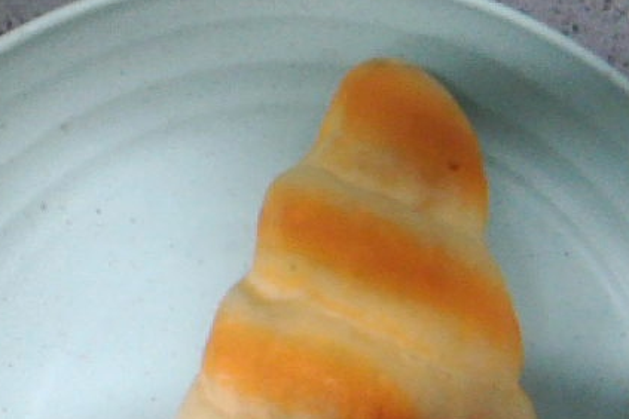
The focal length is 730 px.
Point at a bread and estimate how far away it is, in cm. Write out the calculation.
Pixel: (369, 327)
Edge pixels: (181, 412), (519, 332)
Size in the image = sqrt((519 - 181)^2 + (412 - 332)^2) = 347 px
Real size: about 6.2 cm
Distance from the camera = focal length * real size / size in the image = 730 * 6.2 / 347 = 13.0 cm
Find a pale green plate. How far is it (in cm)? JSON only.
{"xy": [58, 199], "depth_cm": 15.1}
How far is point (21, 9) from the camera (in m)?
0.16
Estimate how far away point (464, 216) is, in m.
0.14
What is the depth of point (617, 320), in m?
0.17
